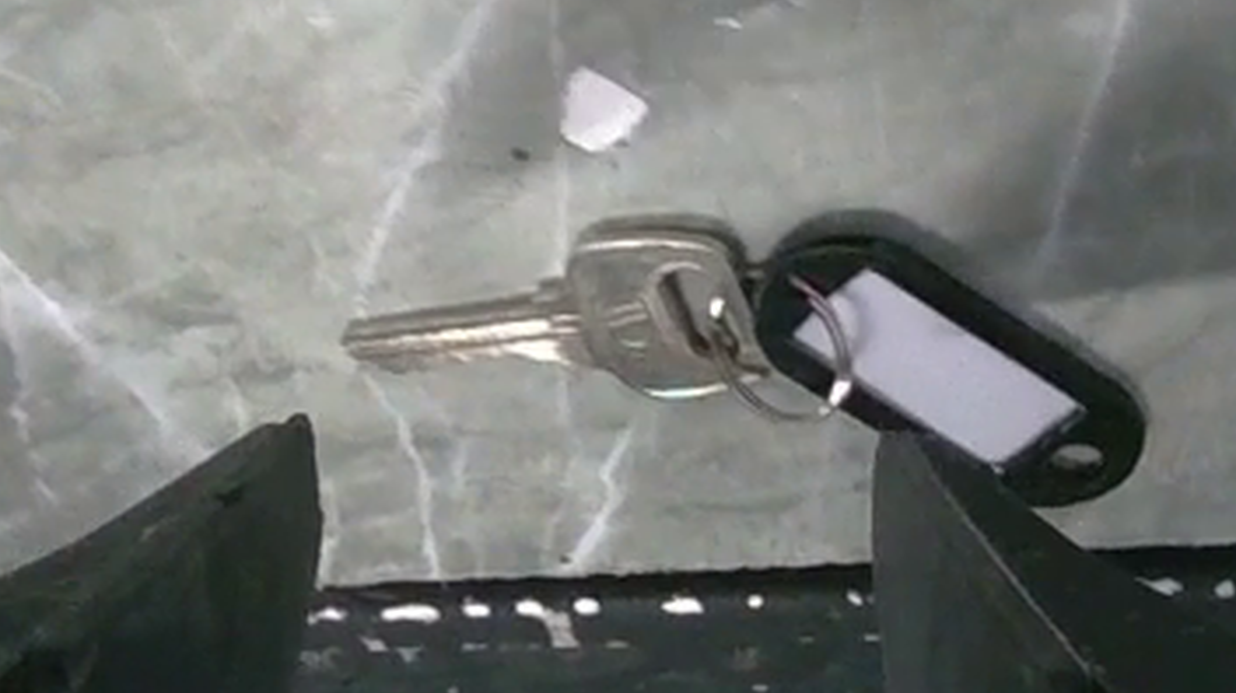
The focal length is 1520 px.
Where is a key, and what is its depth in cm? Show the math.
Location: (985, 379)
Endpoints: (771, 257), (1136, 465)
Apparent span = √((1136 - 771)² + (465 - 257)²) = 420 px
Actual span ≈ 4.8 cm
Distance = focal length · actual span / apparent span = 1520 · 4.8 / 420 = 17.4 cm
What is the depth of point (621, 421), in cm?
18.7
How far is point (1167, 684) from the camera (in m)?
0.077
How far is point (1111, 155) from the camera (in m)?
0.146
